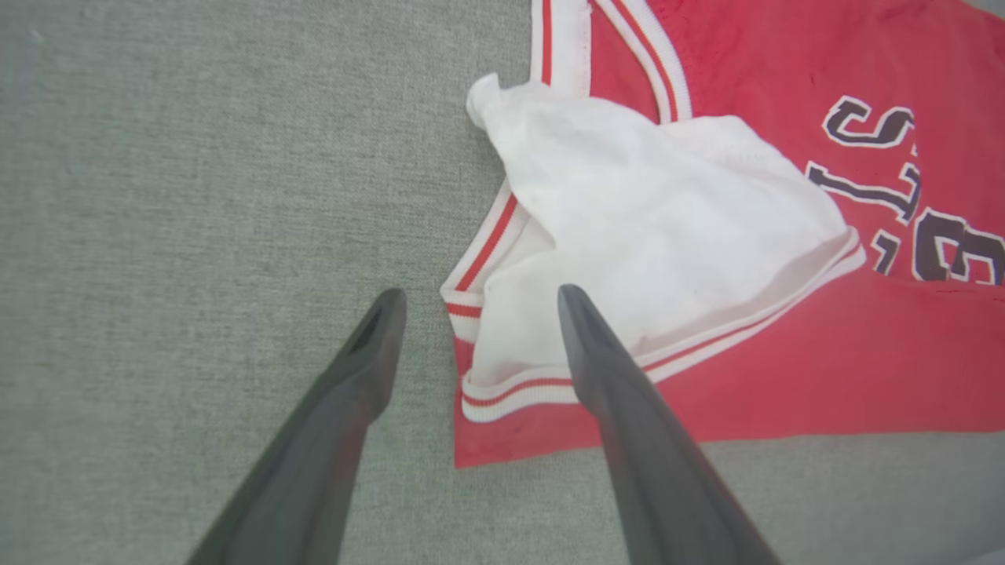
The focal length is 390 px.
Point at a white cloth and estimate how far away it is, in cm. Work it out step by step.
Position in the image: (681, 222)
Edge pixels: (518, 237), (857, 242)
Span in pixels = sqrt((857 - 518)**2 + (242 - 237)**2) = 339 px
Real span ~ 12.8 cm
Depth = focal length * real span / span in pixels = 390 * 12.8 / 339 = 14.7 cm
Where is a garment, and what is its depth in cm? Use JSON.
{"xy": [860, 81], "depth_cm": 18.5}
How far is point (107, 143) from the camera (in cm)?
12.0
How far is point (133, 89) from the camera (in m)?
0.123
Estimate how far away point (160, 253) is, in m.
0.120
